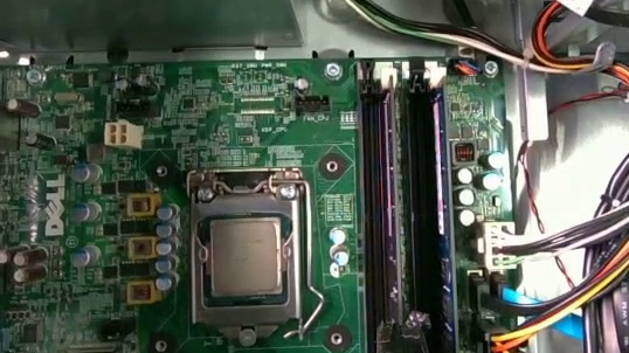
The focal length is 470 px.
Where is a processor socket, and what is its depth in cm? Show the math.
Pixel: (246, 243)
Edge pixels: (246, 217), (246, 296)
Apparent span = 296 - 217 = 79 px
True span: about 3.3 cm
Distance = focal length * true span / apparent span = 470 * 3.3 / 79 = 19.6 cm
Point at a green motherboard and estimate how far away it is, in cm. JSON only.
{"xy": [188, 236], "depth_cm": 20.1}
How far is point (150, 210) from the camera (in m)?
0.196
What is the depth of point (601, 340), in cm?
16.0
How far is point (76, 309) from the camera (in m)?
0.198
